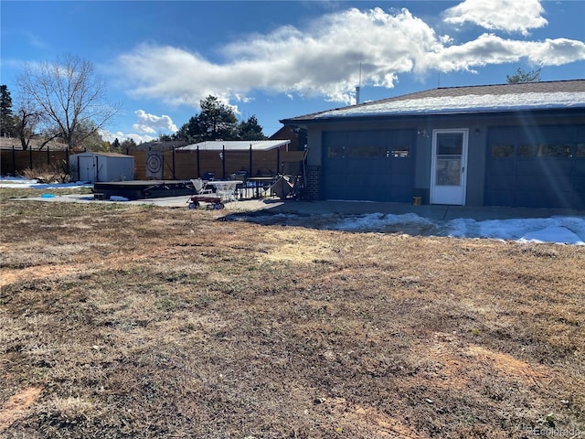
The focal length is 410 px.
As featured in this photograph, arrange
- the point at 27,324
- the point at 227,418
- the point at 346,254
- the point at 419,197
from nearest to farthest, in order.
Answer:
the point at 227,418 < the point at 27,324 < the point at 346,254 < the point at 419,197

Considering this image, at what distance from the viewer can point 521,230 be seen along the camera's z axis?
25.5 feet

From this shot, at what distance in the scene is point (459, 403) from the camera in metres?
2.32

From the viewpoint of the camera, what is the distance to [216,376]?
2.62m

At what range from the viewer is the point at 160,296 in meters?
4.09

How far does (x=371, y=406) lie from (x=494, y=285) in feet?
8.84

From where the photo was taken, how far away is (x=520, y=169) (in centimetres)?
1116

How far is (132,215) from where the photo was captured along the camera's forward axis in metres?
10.5

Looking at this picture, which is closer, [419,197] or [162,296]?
[162,296]

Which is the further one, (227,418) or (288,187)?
(288,187)

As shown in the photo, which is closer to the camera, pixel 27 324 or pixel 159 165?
pixel 27 324

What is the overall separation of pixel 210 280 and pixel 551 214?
28.1 ft

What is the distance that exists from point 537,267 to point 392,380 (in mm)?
3519

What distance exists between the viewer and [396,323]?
3.42m

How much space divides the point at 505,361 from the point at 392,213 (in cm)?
759

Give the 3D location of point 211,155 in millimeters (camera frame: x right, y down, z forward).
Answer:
(-4901, -3904, 25109)

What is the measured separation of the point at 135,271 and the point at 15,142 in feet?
173

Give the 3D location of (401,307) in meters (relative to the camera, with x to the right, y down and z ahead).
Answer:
(0.99, 0.80, 3.78)

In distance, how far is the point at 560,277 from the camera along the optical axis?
4648 millimetres

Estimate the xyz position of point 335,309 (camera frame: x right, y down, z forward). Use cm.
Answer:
(39, 81, 374)

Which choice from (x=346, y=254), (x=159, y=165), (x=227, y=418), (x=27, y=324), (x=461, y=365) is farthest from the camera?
(x=159, y=165)

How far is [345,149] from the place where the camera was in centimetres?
1306

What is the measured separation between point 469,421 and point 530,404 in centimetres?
42
